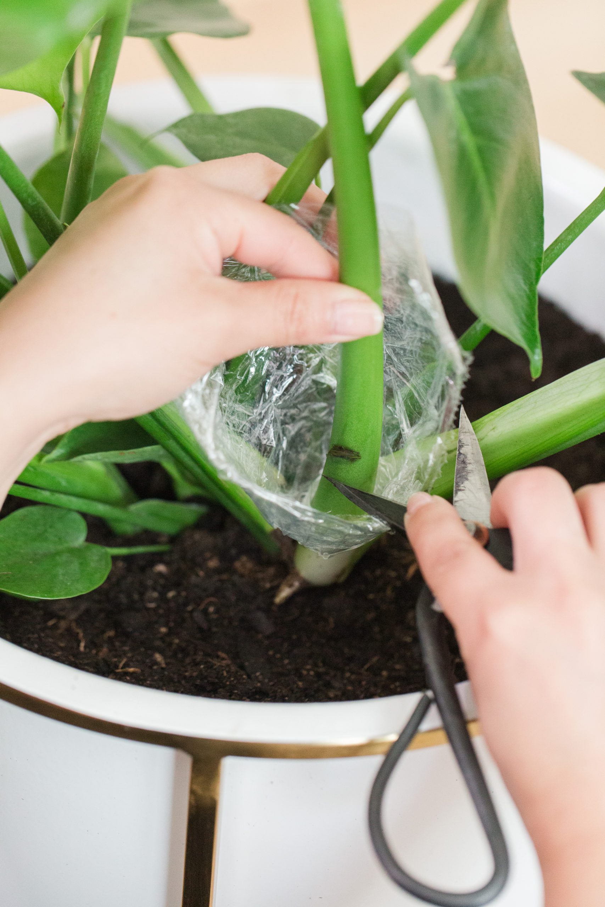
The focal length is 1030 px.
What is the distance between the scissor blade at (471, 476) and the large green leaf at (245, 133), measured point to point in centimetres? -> 19.0
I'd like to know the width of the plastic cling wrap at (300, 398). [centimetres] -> 11.7
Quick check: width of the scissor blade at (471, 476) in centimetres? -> 1.3
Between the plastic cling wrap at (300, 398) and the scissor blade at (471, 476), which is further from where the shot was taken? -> plastic cling wrap
